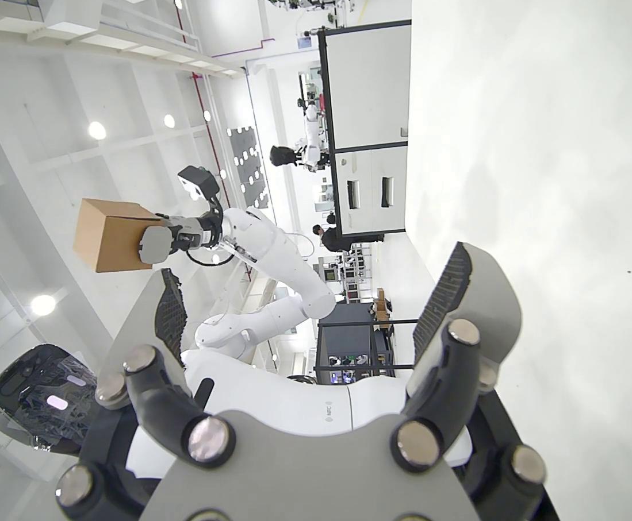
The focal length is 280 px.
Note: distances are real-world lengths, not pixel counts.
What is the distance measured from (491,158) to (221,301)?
21.495ft

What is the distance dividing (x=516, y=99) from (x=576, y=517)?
40.8cm

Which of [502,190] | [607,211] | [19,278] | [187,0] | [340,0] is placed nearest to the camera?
[607,211]

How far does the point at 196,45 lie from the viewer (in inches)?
224.84

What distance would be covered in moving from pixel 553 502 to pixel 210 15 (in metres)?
7.966

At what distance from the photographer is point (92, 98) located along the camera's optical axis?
3.683 metres

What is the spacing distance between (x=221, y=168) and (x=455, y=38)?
23.656ft

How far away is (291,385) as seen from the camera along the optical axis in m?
0.536

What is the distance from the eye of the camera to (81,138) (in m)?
3.511

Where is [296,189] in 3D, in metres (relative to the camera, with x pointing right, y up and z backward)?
(-0.561, 1.742, -6.867)

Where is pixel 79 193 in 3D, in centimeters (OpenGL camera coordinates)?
(-303.7, 84.2, -341.3)

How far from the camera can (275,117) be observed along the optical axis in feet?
21.591

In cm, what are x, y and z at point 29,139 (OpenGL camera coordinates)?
(-320.8, 134.6, -285.2)

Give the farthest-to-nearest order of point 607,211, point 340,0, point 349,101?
point 340,0 > point 349,101 > point 607,211

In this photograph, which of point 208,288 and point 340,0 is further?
point 208,288

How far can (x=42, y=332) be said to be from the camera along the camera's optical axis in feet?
9.812

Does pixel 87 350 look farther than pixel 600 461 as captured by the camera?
Yes

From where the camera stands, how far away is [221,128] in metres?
6.684

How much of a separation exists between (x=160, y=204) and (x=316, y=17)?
4.903 metres

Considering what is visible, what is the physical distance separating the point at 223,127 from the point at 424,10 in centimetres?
734.6

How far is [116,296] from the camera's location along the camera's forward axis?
390.7cm

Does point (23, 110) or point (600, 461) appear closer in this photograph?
point (600, 461)

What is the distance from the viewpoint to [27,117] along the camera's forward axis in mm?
2830
